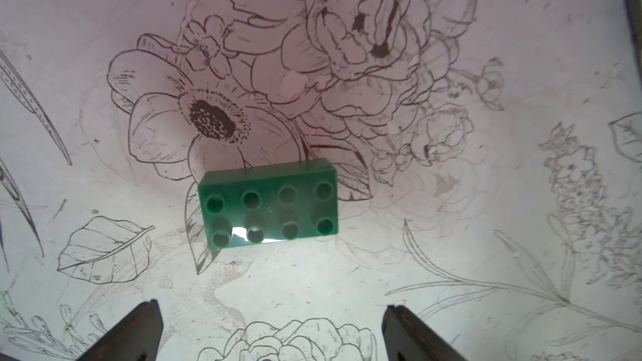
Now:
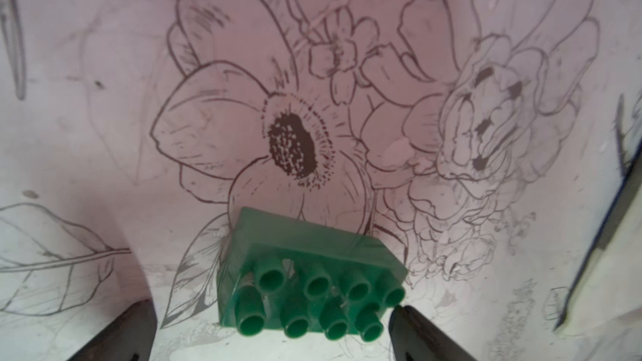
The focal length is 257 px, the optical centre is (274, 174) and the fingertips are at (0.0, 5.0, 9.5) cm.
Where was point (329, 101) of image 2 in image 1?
[216, 79]
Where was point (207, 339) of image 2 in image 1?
[232, 276]
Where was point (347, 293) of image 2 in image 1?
[279, 200]
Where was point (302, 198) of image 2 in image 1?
[239, 150]
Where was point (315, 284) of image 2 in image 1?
[247, 200]
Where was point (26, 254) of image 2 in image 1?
[107, 245]
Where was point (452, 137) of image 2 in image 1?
[334, 46]
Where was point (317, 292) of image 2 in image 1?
[252, 204]
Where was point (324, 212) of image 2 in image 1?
[262, 154]
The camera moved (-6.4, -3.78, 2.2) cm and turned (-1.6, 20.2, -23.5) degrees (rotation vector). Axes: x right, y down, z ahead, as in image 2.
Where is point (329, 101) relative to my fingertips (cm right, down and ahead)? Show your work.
Same point in image 1: (216, 79)
Lens distortion: small
Corrected for the turn = (216, 79) rotated by (1.6, -20.2, 23.5) degrees = (164, 21)
Disparity in x = 164 - 329 = -165 px
Pixels from centre = 164 - 274 = -110 px
Depth = (focal length · move right - pixels from centre · move ahead) / disparity = (257 · (-6.4) - (-110) · 2.2) / (-165) = (-1644.8 - (-242)) / (-165) = -1402.8 / (-165) = 8.5 cm
Right of the camera = (x - centre x) · depth / focal length = (329 - 274) · 8.5 / 257 = 1.8 cm
Down from the camera = (y - centre y) · depth / focal length = (101 - 174) · 8.5 / 257 = -2.4 cm
Offset = (right, down, depth) - fingertips = (1.8, -2.4, 8.5) - (0.0, 5.0, 9.5) = (1.8, -7.4, -1.0) cm
Is that point where the fingertips would close? no
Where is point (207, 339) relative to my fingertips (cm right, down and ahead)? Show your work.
Same point in image 1: (232, 276)
Lens distortion: small
Corrected for the turn = (232, 276) rotated by (1.6, -20.2, 23.5) degrees = (88, 235)
Disparity in x = 88 - 207 = -119 px
Pixels from centre = 88 - 274 = -186 px
Depth = (focal length · move right - pixels from centre · move ahead) / disparity = (257 · (-6.4) - (-186) · 2.2) / (-119) = (-1644.8 - (-409.2)) / (-119) = -1235.6 / (-119) = 10.4 cm
Right of the camera ≈ -2.7 cm
Down from the camera ≈ 6.3 cm
Offset = (right, down, depth) - fingertips = (-2.7, 6.3, 10.4) - (0.0, 5.0, 9.5) = (-2.7, 1.3, 0.9) cm
Is that point where the fingertips would close? maybe
